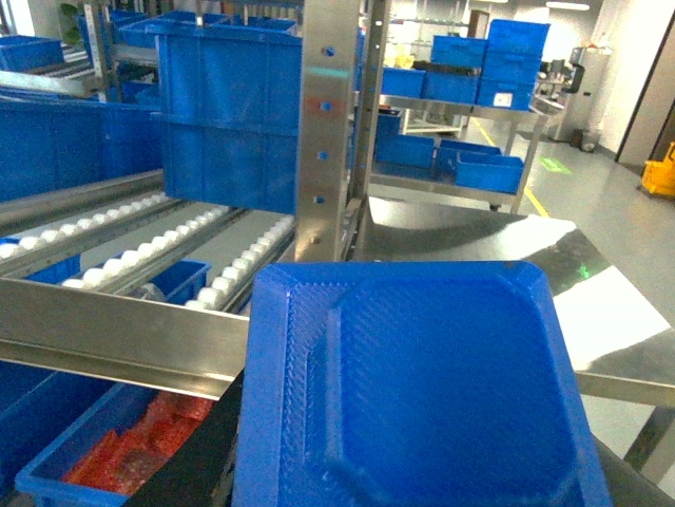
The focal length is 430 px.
the surface at (167, 47) depth value:
31.1 inches
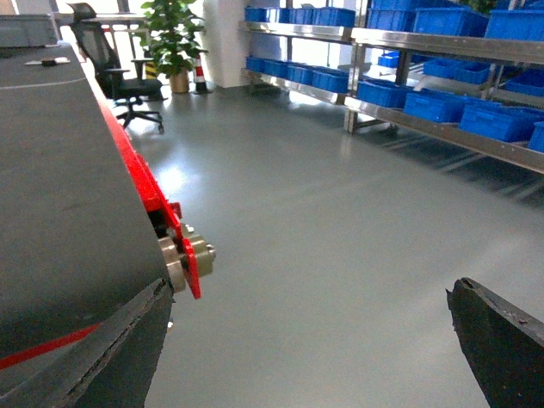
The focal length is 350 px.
the surface at (20, 336) depth value:
15.6 inches
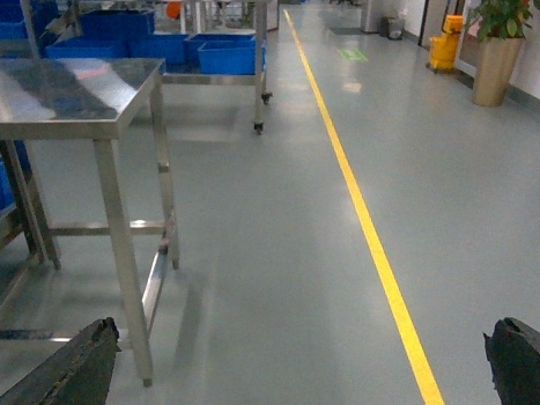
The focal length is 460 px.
the surface at (406, 374) depth value:
53.5 inches
